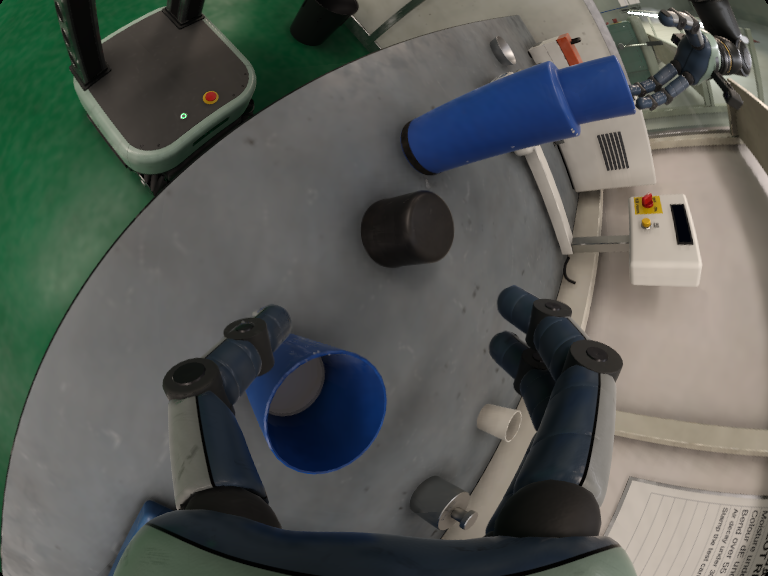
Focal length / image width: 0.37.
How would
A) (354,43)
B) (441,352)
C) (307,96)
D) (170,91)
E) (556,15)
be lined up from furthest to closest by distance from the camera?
(354,43), (556,15), (170,91), (441,352), (307,96)

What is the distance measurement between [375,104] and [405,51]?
0.14 metres

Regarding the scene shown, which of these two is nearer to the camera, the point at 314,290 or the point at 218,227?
the point at 218,227

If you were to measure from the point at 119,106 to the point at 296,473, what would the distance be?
0.94 metres

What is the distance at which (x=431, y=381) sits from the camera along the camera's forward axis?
1.174 feet

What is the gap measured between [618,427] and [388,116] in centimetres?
62.5

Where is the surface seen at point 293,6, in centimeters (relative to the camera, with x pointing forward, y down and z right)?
(90.8, -143.1, -46.0)

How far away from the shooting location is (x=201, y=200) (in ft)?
0.63

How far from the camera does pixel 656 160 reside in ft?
2.27

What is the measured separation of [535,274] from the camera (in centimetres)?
55.2

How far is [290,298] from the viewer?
243 millimetres

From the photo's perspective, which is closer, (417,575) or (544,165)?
(417,575)

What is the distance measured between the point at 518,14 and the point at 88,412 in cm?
155.1

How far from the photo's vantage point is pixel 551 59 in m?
0.61

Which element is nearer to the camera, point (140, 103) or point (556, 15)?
point (140, 103)

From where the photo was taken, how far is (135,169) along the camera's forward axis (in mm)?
548

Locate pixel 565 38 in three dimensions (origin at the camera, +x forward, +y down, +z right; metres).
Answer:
(0.521, -0.773, 0.562)

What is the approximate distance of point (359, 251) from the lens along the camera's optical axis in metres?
0.28

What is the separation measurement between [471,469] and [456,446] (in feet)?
0.33

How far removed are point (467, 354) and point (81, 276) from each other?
112.1cm

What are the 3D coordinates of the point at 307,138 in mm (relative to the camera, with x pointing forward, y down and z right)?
(244, -143, -73)

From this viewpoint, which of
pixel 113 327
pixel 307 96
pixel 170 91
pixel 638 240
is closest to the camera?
pixel 113 327

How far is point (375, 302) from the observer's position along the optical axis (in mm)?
299
